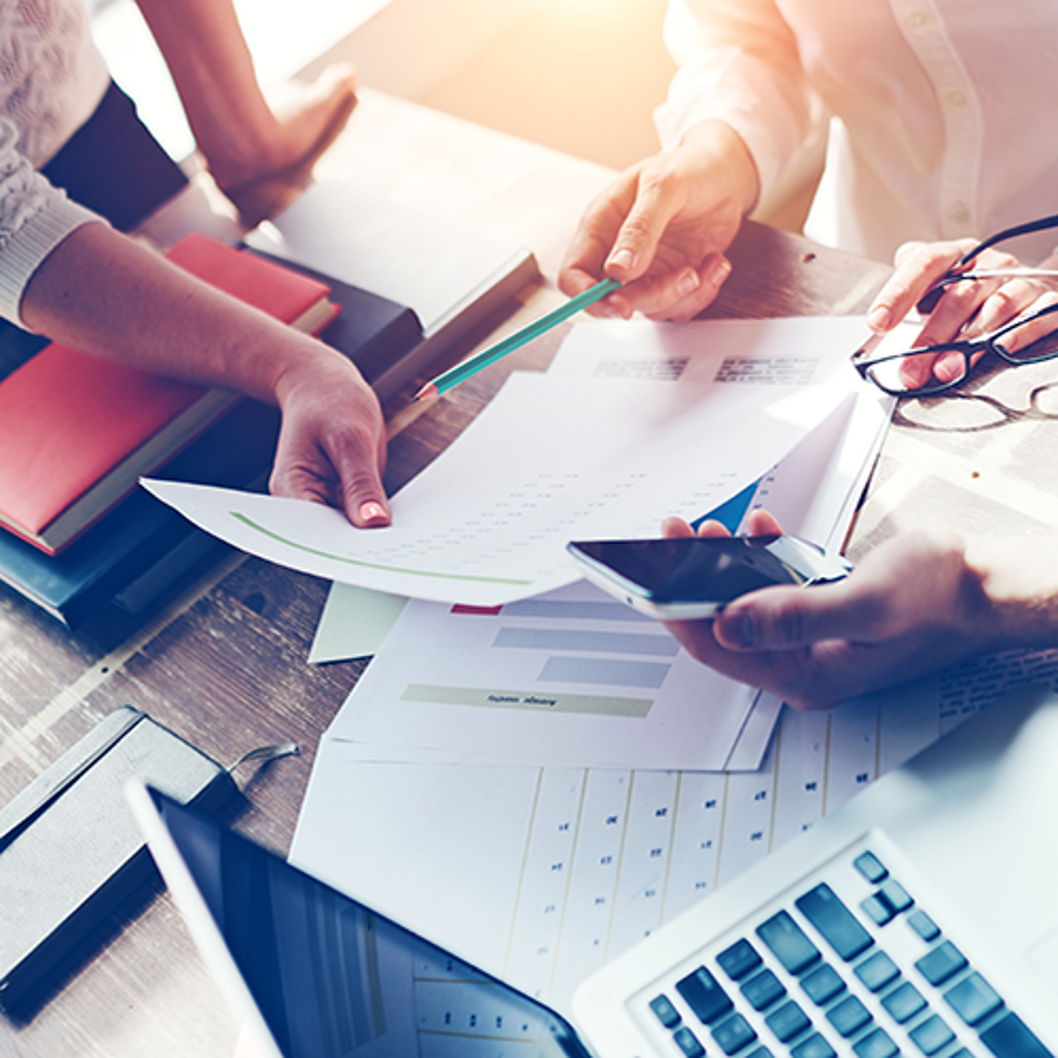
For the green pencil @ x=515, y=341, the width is 0.8 cm.
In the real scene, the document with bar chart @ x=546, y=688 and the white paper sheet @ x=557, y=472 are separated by 13.9 cm, point to point.
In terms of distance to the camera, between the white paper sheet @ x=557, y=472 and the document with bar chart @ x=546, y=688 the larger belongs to the white paper sheet.
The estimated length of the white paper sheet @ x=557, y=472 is 34.9 cm.
